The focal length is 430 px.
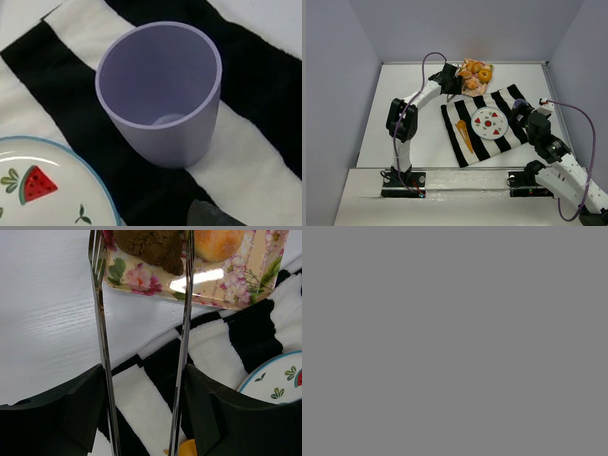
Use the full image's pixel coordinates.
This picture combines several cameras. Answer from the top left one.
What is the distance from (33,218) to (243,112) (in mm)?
193

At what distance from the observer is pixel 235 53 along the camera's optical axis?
14.79 inches

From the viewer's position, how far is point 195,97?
334mm

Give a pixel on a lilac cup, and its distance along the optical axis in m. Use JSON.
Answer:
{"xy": [158, 91], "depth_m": 0.340}

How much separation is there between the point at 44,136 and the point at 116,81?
118mm

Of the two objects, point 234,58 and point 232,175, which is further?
point 234,58

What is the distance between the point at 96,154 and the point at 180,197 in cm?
8.1

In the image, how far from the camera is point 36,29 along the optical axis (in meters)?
0.427

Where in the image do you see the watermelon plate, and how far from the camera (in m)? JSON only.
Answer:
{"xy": [57, 223], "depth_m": 0.343}

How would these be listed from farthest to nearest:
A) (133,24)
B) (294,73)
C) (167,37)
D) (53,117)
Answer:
(133,24) → (53,117) → (294,73) → (167,37)

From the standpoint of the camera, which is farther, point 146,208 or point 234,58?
point 234,58

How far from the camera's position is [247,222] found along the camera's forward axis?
32.5cm

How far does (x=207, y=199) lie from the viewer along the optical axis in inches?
13.08

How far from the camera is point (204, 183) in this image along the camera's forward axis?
1.110ft

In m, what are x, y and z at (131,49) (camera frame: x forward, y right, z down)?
(0.300, -0.014, -0.043)

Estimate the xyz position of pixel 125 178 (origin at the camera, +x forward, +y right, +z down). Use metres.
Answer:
(0.349, -0.021, 0.054)

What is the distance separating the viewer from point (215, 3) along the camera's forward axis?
420 millimetres

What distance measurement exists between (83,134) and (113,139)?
0.029 meters

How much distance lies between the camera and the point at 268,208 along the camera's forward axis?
327 millimetres
